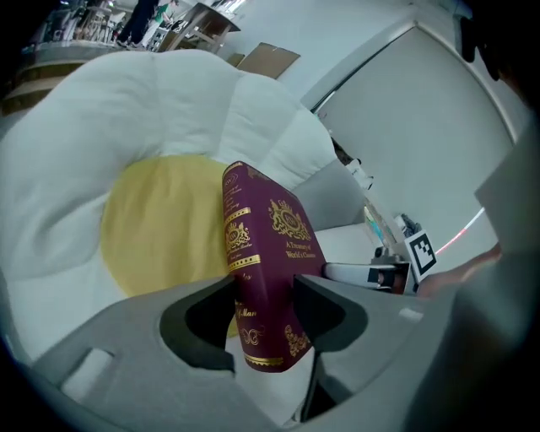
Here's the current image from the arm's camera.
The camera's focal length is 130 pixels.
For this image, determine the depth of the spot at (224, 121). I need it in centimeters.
Around 29.4 centimeters.
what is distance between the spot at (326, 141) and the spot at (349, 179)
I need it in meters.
That's roughly 0.166 meters.
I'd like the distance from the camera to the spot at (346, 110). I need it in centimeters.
Roughly 85.4 centimeters from the viewpoint.
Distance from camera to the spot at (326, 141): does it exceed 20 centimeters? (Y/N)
Y.
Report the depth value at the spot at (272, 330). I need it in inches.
Approximately 3.1 inches.
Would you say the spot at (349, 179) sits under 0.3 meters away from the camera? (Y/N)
N.
